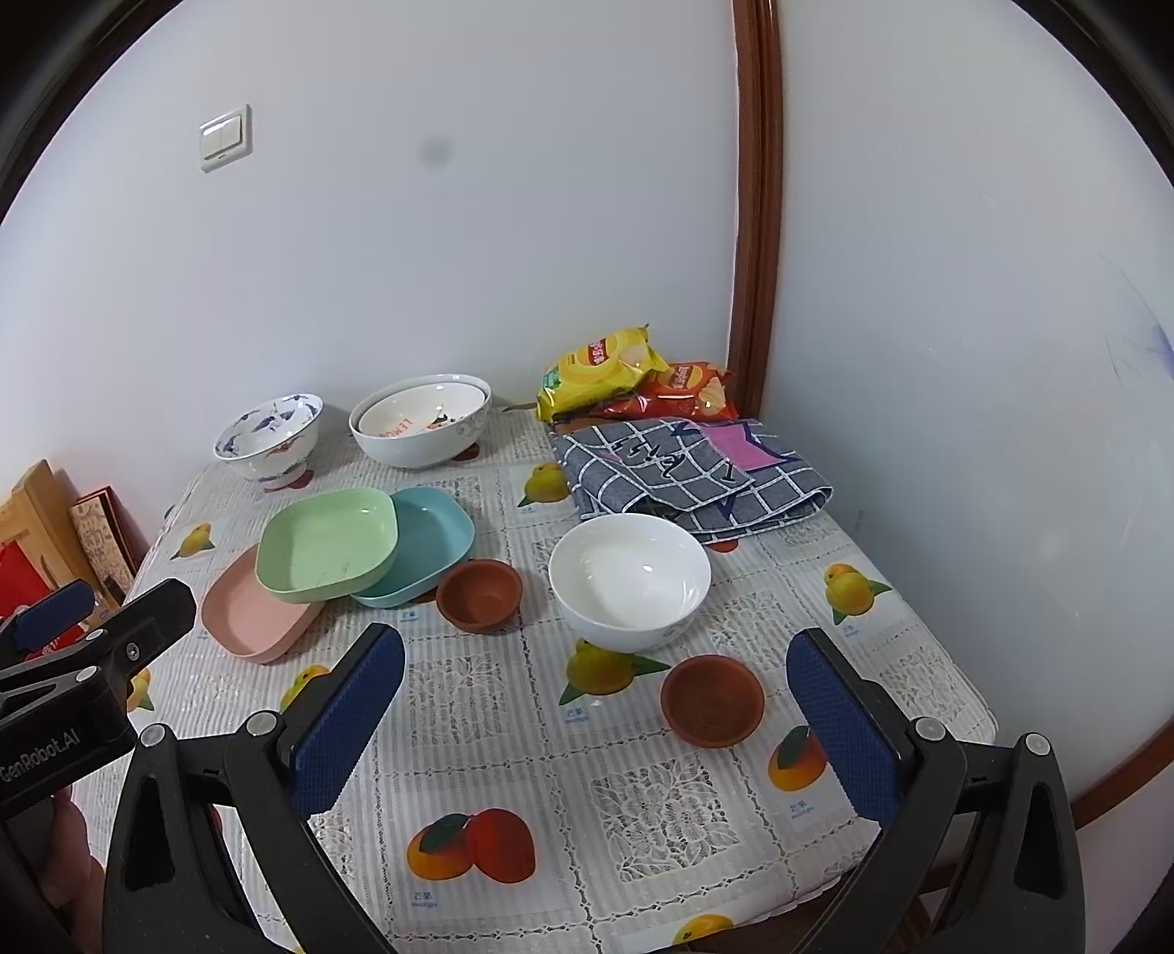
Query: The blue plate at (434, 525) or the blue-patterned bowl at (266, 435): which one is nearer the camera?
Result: The blue plate.
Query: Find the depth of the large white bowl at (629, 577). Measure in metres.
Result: Depth: 0.387 m.
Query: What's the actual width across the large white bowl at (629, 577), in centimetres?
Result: Probably around 11.6 cm.
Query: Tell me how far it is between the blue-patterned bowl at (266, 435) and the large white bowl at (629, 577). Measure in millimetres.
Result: It's about 585 mm.
